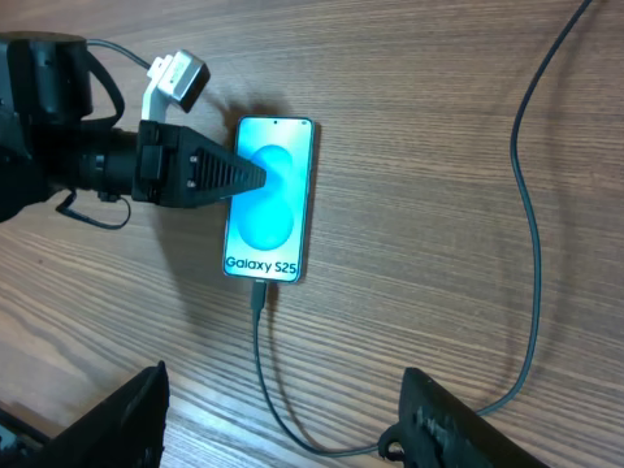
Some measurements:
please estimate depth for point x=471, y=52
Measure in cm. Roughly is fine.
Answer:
33 centimeters
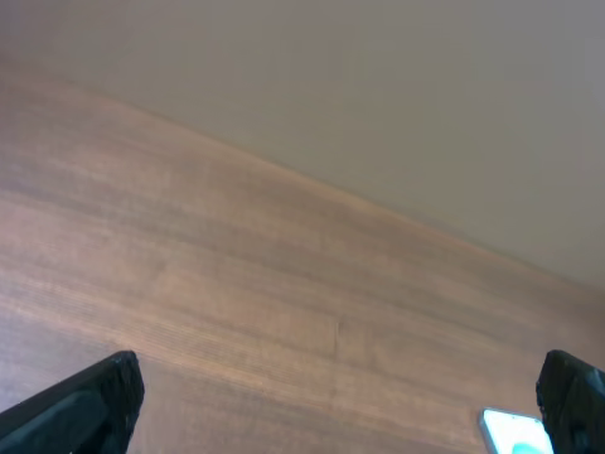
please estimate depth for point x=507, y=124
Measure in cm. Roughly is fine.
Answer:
55 centimeters
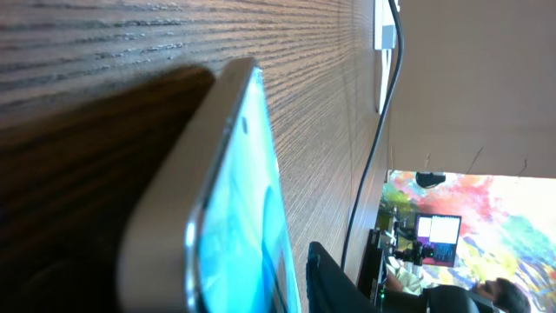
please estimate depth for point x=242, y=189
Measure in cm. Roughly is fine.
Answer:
7 centimeters
